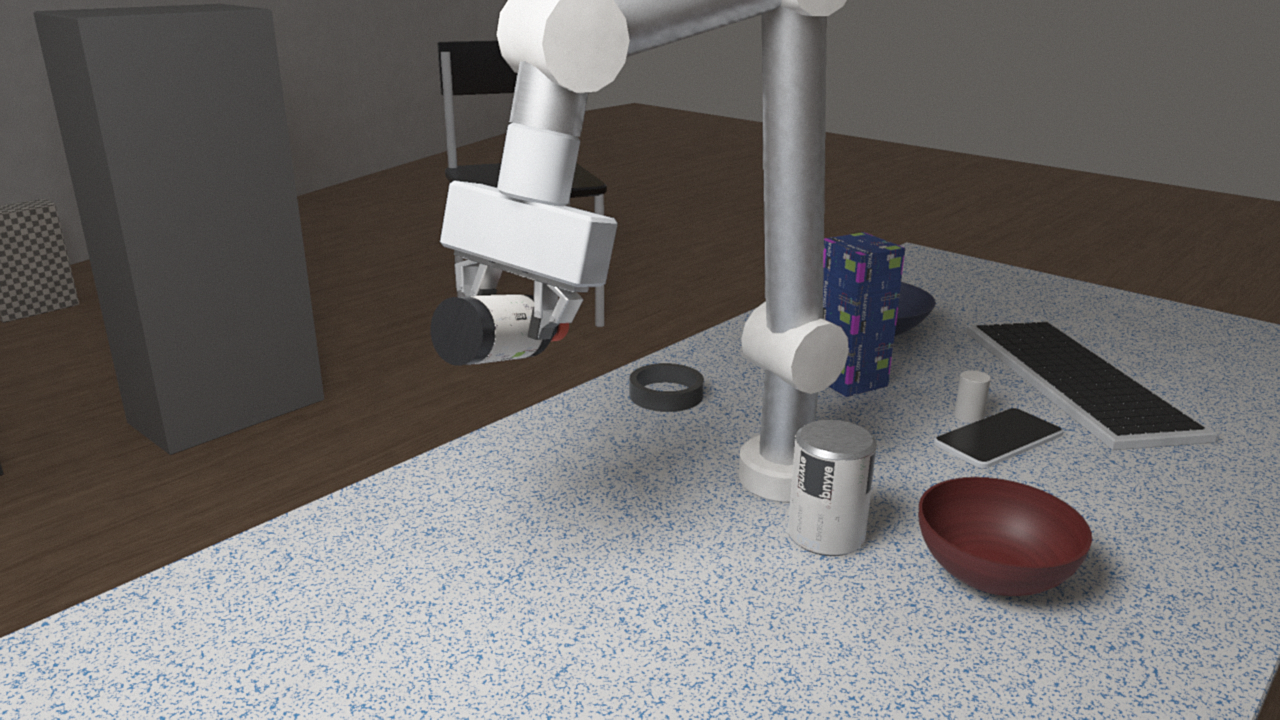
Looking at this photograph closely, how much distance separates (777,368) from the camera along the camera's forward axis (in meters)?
0.940

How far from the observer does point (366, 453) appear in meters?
2.333

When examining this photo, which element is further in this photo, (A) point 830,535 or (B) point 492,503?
(B) point 492,503

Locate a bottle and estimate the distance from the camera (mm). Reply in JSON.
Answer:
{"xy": [487, 329], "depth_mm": 722}

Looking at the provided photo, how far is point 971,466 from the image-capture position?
3.479ft

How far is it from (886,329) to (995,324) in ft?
0.958

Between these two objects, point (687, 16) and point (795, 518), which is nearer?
point (687, 16)

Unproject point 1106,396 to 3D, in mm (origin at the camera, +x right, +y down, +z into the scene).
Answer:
(577, 45, 1189)

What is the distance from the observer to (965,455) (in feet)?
3.503

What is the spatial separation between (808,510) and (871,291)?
380 mm

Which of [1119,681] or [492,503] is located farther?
[492,503]

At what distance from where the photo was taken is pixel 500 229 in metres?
0.756

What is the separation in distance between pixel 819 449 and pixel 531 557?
28.4cm

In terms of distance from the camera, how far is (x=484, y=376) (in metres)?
2.748

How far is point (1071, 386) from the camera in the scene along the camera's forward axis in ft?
3.984

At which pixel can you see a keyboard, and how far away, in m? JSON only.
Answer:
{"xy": [1090, 387], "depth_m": 1.212}

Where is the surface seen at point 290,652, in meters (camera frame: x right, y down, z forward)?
(-0.281, 0.236, 0.774)

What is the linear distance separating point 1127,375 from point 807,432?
594 mm

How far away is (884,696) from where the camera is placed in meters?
0.736
